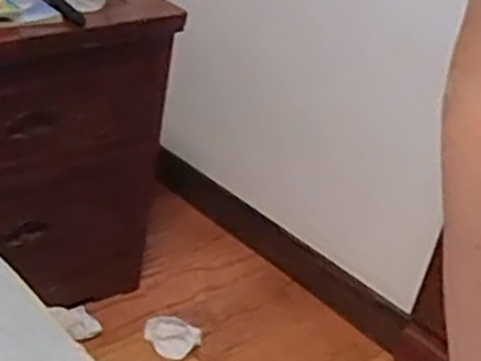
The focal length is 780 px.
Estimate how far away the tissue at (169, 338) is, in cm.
132.9
